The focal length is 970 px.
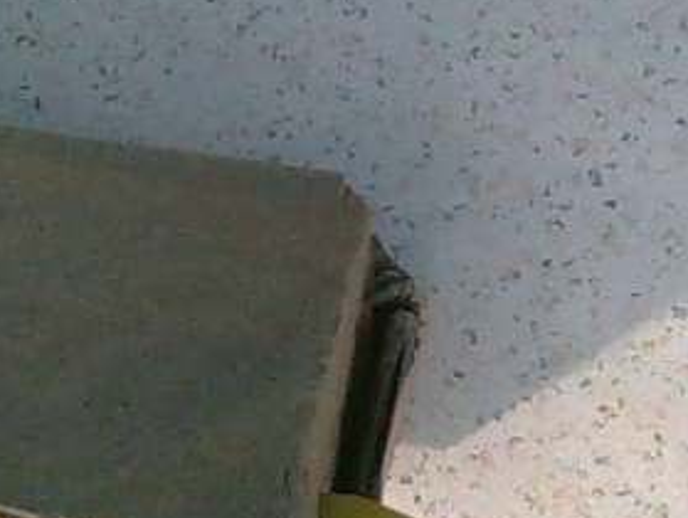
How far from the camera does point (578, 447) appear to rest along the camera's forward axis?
0.257 meters

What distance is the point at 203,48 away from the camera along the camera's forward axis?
258 millimetres

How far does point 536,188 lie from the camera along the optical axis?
0.825ft

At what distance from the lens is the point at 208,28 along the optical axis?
257mm

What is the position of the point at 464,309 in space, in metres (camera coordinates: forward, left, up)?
(0.257, -0.031, -0.013)

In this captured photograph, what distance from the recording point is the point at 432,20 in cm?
25.0

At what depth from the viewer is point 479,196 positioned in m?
0.253

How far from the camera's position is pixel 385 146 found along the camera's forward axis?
0.836 feet

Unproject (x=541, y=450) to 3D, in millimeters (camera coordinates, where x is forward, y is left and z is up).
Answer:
(258, -51, -49)

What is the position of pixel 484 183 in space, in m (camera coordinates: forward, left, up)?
(0.253, -0.036, 0.020)

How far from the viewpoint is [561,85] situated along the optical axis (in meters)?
0.248

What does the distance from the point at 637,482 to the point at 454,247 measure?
0.250 ft

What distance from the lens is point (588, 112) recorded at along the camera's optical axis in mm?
248
